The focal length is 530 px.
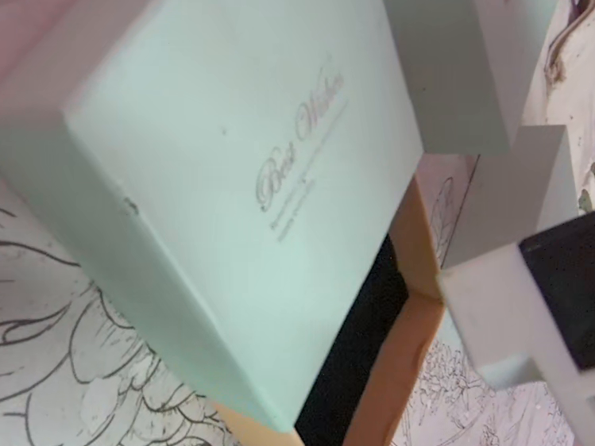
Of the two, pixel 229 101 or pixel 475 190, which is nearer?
pixel 229 101

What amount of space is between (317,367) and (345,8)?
0.263 ft

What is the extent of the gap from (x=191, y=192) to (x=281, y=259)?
33mm

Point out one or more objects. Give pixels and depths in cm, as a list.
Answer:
- jewelry box [198,115]: 9.6 cm

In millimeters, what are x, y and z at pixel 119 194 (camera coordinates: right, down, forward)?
(-29, -4, 82)

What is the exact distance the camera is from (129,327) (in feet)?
0.430

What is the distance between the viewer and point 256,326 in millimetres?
116

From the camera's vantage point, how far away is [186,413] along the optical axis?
153mm

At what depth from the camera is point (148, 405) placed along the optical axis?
0.458ft

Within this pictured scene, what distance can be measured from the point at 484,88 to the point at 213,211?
15.9 centimetres

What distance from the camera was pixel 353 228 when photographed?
0.479 ft

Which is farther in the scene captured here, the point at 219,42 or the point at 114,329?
the point at 114,329

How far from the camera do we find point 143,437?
0.139 m

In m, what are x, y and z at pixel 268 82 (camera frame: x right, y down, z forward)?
(-0.007, -0.027, 0.112)

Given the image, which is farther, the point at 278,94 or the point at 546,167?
the point at 546,167

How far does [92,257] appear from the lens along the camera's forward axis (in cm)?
10.7

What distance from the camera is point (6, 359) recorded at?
0.102m
